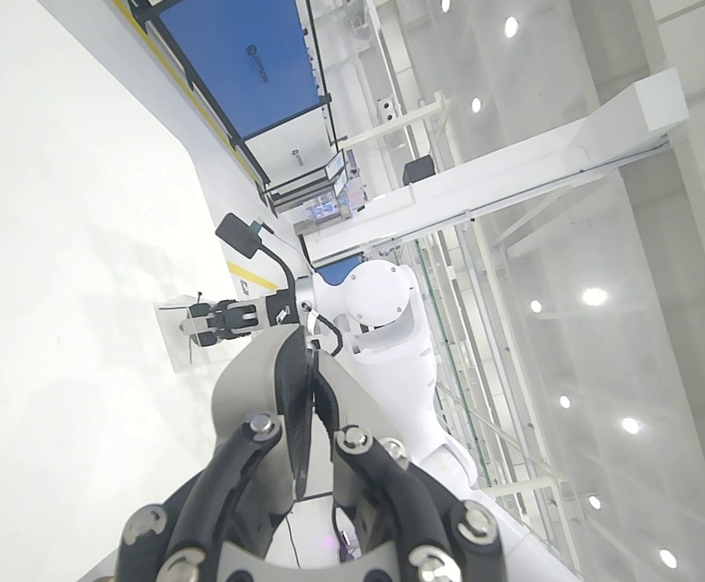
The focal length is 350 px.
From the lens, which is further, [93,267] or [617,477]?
[617,477]

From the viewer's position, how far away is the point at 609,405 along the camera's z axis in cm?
387.6

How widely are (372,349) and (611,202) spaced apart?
4.009 meters

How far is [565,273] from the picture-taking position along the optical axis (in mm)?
4168

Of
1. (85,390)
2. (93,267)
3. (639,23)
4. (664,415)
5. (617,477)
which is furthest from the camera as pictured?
(617,477)

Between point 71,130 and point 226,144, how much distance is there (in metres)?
2.782

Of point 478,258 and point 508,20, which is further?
point 478,258

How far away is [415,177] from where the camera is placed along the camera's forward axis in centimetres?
421.7

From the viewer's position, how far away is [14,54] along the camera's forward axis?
31.9cm

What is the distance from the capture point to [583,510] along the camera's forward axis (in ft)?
14.690

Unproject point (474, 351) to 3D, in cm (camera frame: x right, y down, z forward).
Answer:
(182.3, 93.4, 521.6)

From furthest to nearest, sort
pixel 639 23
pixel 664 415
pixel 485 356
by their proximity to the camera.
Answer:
pixel 485 356 > pixel 664 415 > pixel 639 23

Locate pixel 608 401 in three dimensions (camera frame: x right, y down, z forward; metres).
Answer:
(2.817, 1.239, 3.866)

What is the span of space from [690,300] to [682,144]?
1.193 meters

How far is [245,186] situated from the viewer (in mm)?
3001

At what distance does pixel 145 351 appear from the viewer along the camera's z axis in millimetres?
340

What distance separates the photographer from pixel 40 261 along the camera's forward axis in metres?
0.260

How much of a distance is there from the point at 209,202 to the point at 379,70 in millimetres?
4216

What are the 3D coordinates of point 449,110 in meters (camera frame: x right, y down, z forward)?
(1.253, -2.377, 5.183)

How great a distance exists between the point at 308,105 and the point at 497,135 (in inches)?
100.95

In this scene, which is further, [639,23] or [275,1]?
[639,23]

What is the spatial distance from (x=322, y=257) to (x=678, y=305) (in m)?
3.396

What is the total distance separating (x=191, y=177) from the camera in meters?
0.644
